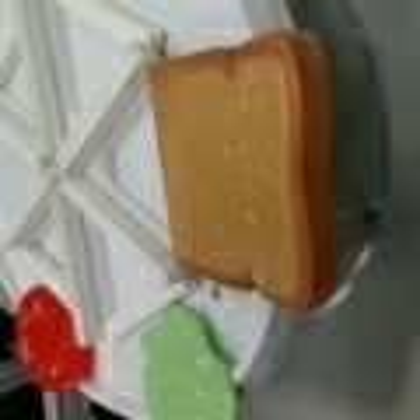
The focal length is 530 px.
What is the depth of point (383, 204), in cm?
25.4
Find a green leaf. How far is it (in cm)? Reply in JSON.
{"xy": [187, 369], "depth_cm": 23.9}
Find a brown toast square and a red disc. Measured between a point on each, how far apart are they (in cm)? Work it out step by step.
Brown toast square: at (246, 166), depth: about 16.7 cm
Red disc: at (47, 337), depth: about 32.4 cm
Difference across the image: about 14.4 cm
Depth difference = 32.4 - 16.7 = 15.7 cm
Total distance = sqrt(difference across the image^2 + depth difference^2) = sqrt(14.4^2 + 15.7^2) = 21.3 cm
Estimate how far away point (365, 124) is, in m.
0.248
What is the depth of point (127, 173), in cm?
24.8
